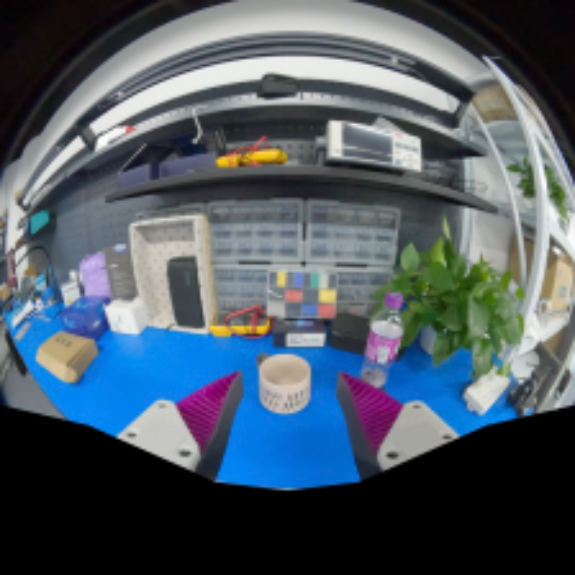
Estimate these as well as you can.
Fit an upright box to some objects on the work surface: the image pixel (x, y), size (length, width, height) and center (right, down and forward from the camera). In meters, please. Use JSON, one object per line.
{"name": "beige mug", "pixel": [283, 378], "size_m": [0.097, 0.094, 0.091], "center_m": [-0.007, 0.190, 0.401]}

